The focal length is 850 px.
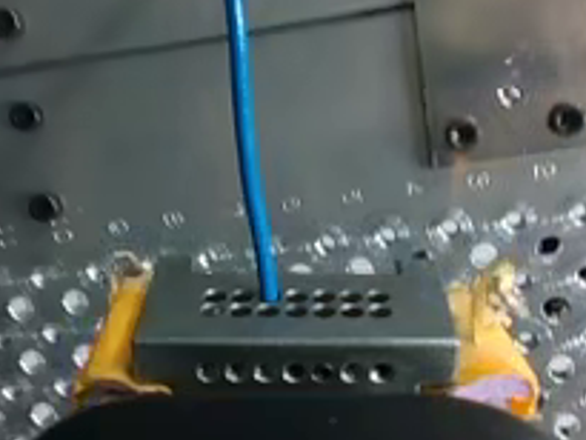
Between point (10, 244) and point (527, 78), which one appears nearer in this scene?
point (527, 78)

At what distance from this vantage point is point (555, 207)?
0.268 m

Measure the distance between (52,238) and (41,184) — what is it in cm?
1.9

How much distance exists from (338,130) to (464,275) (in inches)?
2.44

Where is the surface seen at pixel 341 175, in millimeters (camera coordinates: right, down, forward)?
(16, -14, 277)

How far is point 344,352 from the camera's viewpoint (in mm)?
112

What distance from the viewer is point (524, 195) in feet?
0.881

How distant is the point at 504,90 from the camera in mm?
262

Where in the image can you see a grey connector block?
[290, 315]

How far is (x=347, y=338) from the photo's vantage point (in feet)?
0.368

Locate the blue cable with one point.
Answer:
(244, 92)

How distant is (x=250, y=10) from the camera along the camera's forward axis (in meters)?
0.273

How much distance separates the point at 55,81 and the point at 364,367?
0.676 ft

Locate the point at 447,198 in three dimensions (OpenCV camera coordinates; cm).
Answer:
(4.9, -0.7, 27.3)

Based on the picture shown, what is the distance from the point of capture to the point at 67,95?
28.7cm

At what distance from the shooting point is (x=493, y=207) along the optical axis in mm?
271

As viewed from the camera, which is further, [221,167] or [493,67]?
[221,167]

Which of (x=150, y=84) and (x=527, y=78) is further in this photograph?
(x=150, y=84)

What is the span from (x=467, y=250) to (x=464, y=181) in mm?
22
